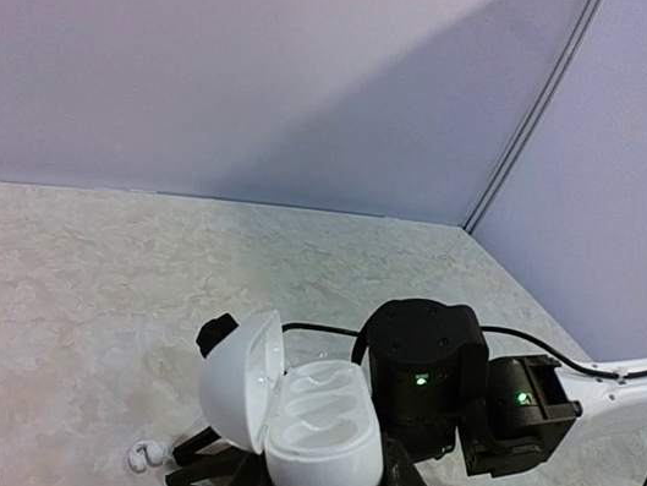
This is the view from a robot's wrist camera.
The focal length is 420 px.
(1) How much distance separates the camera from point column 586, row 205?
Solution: about 808 millimeters
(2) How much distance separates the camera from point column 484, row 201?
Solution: about 1030 millimeters
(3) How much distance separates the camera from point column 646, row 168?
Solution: about 688 millimeters
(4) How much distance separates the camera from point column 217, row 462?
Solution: about 238 millimeters
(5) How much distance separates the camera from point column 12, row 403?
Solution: about 250 millimeters
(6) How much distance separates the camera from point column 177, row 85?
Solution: about 524 millimeters
